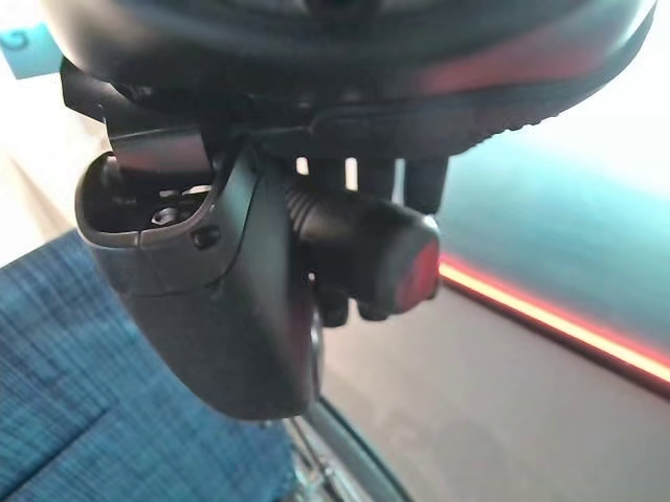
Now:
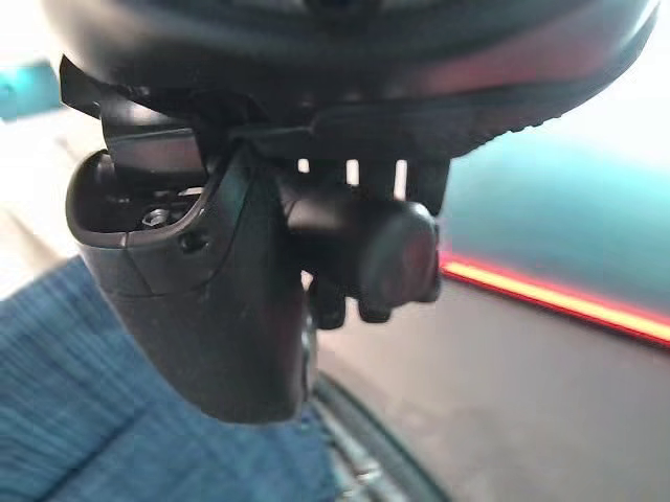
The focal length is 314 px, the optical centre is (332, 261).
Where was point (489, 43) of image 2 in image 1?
on the gripper
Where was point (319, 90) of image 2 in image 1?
on the gripper
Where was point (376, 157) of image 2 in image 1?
on the gripper
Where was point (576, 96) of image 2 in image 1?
on the gripper
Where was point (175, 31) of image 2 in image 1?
on the gripper
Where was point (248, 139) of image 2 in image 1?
on the gripper
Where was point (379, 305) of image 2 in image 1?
on the gripper
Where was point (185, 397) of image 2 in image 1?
on the gripper
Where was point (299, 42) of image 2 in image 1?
on the gripper
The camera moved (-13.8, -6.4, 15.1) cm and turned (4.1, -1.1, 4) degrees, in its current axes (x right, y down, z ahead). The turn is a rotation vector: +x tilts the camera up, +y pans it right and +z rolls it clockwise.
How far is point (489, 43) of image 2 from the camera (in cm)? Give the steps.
Same point in image 1: it moves with the camera, so can't triangulate
Estimated depth ≈ 4.2 cm
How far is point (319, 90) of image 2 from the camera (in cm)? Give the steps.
Same point in image 1: it moves with the camera, so can't triangulate
Estimated depth ≈ 4.8 cm
